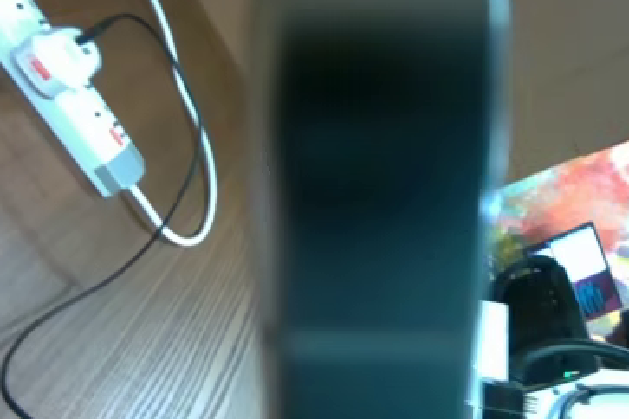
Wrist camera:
the plug located at (x=56, y=63) how wide
Around 50 millimeters across.
Along the viewing direction, how far away is the plug located at (x=56, y=63)?
453 millimeters or so.
